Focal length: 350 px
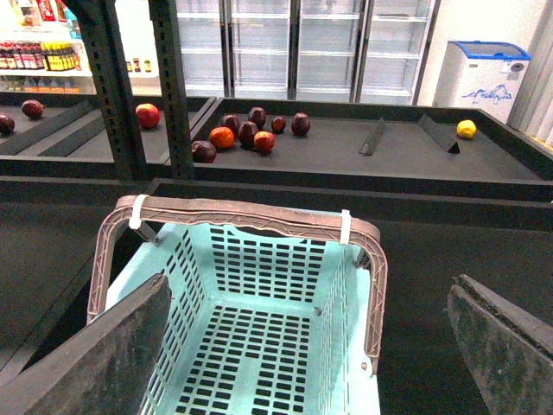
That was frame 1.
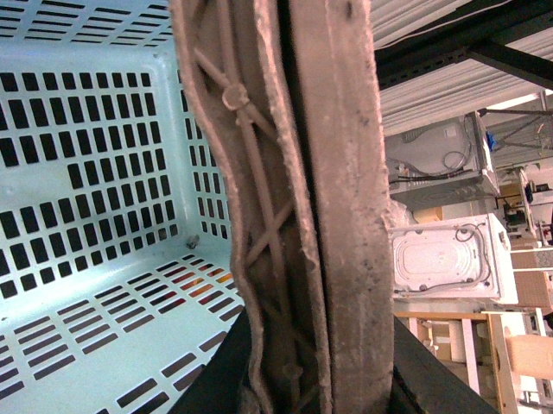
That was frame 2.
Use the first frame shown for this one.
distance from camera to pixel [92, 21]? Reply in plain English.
The z-distance from the camera to pixel [92, 21] is 28.0 inches.
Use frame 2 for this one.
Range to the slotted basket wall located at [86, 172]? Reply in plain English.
Relative to the camera, the slotted basket wall located at [86, 172] sits at a depth of 12.0 inches.
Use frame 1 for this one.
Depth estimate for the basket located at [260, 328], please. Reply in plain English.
Along the camera's viewing axis, the basket located at [260, 328] is 23.0 inches out.
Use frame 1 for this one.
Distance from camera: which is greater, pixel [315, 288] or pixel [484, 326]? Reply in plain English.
Comparing pixel [484, 326] and pixel [315, 288], the more distant object is pixel [315, 288].
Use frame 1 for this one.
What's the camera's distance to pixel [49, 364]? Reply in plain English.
From the lens, pixel [49, 364] is about 2.5 inches away.
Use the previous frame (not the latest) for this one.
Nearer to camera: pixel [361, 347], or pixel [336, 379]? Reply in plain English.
Comparing how far pixel [361, 347] and pixel [336, 379] are from the camera, the nearer is pixel [361, 347].
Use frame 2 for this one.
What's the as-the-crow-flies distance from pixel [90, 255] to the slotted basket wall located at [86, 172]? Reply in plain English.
A string stretched from pixel [90, 255] to the slotted basket wall located at [86, 172] would measure 3.0 inches.
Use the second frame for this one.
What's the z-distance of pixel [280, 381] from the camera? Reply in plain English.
The scene depth at pixel [280, 381] is 2.9 inches.
